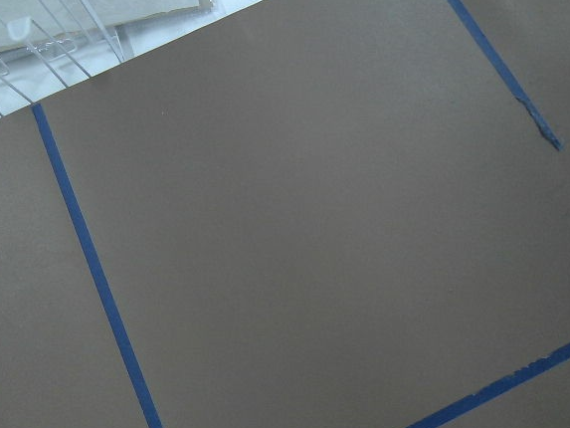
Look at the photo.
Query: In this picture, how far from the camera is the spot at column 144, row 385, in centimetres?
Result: ~37.0 centimetres
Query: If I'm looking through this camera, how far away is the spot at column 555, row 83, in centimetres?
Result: ~42.5 centimetres
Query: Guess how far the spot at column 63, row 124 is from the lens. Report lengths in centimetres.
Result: ~43.2 centimetres
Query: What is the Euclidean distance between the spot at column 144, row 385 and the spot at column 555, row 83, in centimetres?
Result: ~44.4 centimetres
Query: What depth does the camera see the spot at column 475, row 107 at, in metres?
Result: ~0.422 metres
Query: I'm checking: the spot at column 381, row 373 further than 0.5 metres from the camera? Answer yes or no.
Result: no
